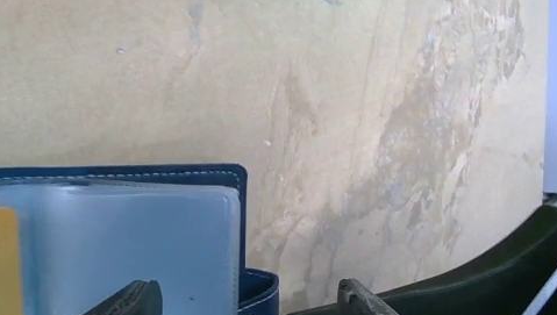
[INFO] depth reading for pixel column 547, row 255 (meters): 0.181
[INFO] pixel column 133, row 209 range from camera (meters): 0.150
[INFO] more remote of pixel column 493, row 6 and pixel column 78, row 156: pixel column 493, row 6
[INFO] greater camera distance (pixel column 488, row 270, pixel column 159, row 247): pixel column 488, row 270
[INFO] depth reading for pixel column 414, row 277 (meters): 0.346
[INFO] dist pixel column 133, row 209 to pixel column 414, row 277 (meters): 0.250
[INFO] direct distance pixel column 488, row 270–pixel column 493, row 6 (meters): 0.287
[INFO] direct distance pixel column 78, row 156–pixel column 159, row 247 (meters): 0.043
